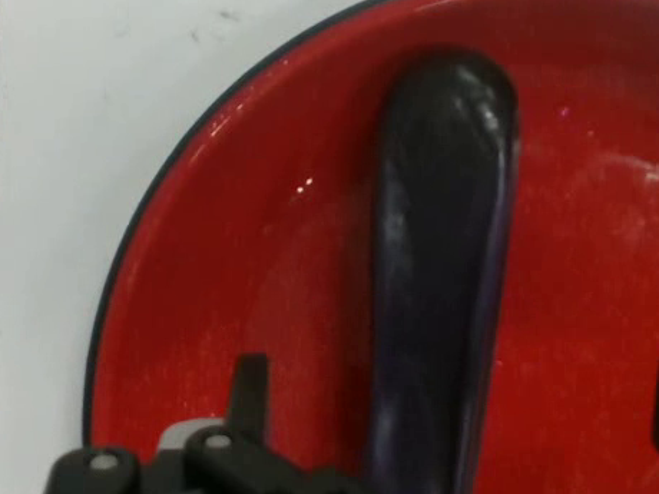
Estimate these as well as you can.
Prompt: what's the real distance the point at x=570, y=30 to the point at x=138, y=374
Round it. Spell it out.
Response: sixteen centimetres

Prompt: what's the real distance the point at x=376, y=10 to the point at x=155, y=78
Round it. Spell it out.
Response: nine centimetres

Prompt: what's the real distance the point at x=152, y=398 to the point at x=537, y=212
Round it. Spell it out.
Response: thirteen centimetres

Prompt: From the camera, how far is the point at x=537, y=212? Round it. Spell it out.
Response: twenty-six centimetres

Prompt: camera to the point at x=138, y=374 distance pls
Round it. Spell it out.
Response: twenty-six centimetres

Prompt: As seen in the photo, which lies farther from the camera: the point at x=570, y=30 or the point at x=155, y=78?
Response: the point at x=155, y=78

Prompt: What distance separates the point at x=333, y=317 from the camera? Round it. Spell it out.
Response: twenty-seven centimetres

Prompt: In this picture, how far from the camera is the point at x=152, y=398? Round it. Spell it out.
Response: twenty-six centimetres

